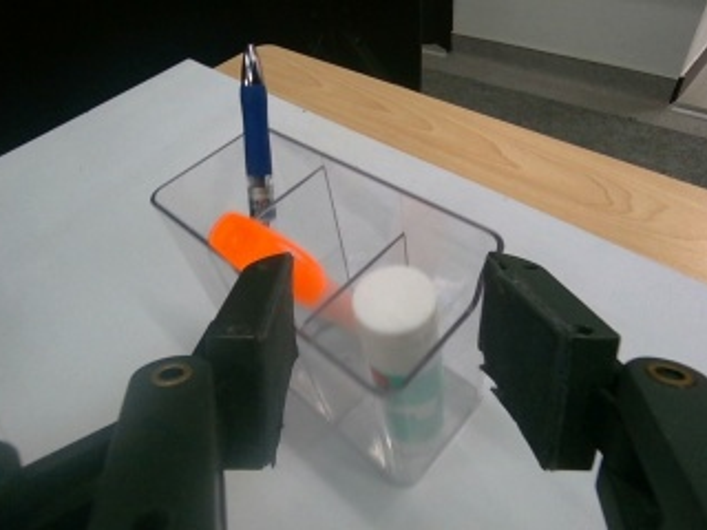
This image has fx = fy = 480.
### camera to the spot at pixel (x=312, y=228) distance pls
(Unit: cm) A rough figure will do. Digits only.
21

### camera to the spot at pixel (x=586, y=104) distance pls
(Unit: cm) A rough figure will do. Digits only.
143

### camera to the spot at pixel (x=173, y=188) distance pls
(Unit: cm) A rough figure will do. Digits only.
19

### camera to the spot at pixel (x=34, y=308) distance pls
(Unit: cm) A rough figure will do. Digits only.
30

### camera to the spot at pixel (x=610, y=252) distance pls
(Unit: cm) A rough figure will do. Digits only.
27

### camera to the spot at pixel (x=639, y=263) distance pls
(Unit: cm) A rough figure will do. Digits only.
26

